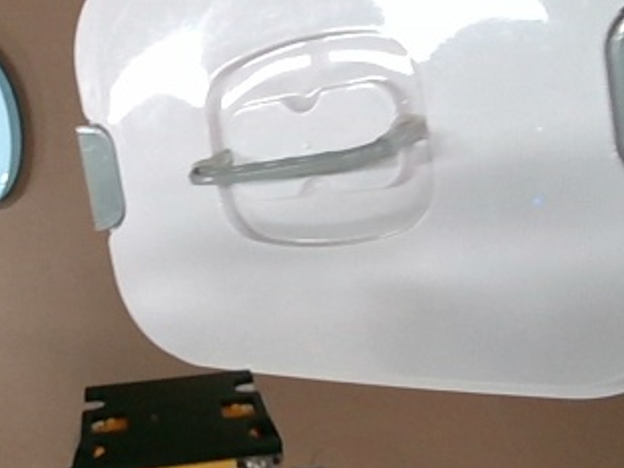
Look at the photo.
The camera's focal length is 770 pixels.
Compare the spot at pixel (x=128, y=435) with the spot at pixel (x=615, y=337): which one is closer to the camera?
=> The spot at pixel (x=128, y=435)
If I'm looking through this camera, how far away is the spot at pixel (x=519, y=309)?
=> ~32.6 centimetres
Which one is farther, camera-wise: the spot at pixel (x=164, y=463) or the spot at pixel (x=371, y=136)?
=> The spot at pixel (x=371, y=136)
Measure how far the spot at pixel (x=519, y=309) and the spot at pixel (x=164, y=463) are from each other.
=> ~22.9 centimetres
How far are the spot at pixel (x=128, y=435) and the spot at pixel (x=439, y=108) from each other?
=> ~23.0 centimetres
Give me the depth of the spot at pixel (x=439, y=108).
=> ~32.8 centimetres
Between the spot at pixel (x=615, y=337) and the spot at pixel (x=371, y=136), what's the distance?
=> ~13.0 centimetres
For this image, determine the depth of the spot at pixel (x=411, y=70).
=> ~33.1 centimetres
